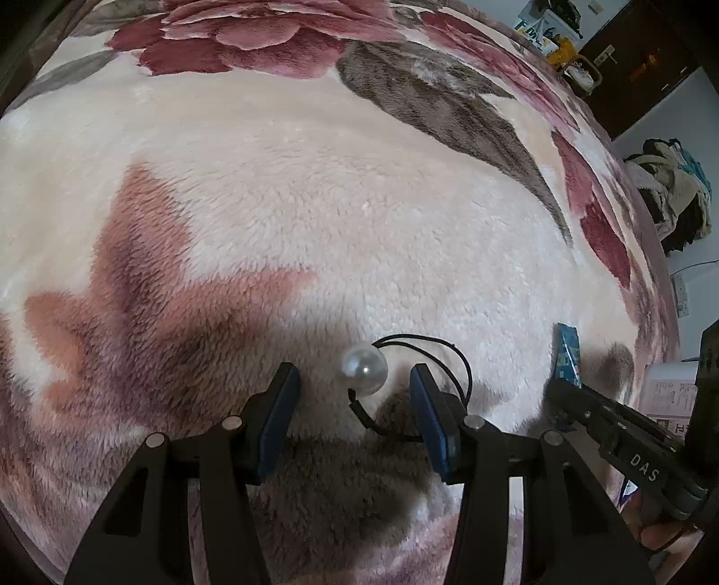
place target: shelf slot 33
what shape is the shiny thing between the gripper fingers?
round, like a ball
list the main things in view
floral blanket, pearly bead on black cord, blue packet, pile of clothes, door, black gripper
Is the spot at pixel column 574, row 156 nearer the camera than the spot at pixel column 495, row 373 is? Format: JSON
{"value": false}
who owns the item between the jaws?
can't tell from the photo
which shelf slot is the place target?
slot 33
